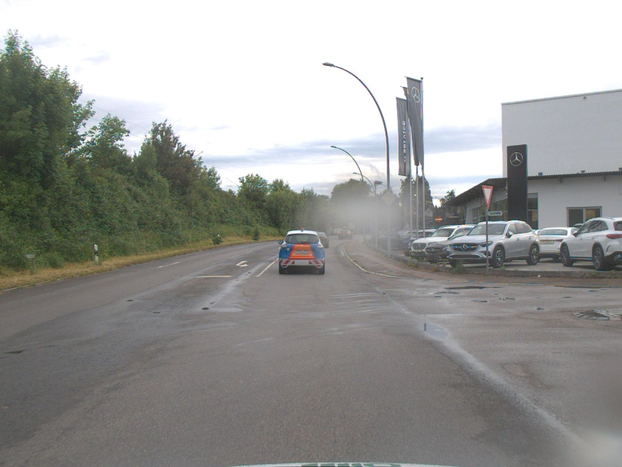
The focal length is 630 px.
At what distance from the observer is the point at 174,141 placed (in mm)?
56209

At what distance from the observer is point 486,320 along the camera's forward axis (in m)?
11.2

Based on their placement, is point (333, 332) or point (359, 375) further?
point (333, 332)

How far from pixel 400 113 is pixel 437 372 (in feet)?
105

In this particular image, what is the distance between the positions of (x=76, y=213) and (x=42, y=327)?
2237 cm

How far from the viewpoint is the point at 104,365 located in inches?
286

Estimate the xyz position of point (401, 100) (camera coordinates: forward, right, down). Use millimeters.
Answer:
(37523, 5407, -7569)

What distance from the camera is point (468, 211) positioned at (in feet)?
239

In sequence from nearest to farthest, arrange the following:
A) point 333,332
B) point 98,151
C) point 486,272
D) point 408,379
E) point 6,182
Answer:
1. point 408,379
2. point 333,332
3. point 486,272
4. point 6,182
5. point 98,151

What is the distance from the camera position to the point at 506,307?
13.1m

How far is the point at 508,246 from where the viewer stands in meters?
22.4

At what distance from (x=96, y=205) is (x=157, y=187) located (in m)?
13.3

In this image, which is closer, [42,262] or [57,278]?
[57,278]

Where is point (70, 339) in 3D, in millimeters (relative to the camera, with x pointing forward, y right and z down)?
(9401, -3573, 1508)

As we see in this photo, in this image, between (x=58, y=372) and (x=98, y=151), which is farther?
(x=98, y=151)

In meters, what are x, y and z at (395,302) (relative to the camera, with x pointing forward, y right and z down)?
(14.19, 1.92, 1.49)

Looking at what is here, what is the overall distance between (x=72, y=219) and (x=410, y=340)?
25563 mm

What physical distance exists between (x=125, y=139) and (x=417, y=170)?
17819 mm

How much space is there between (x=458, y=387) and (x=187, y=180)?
51.6 m

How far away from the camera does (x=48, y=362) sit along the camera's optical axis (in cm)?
764

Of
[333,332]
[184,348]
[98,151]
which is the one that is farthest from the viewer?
[98,151]

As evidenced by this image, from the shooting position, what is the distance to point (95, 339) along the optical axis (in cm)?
932

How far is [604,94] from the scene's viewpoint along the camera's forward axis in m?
46.7
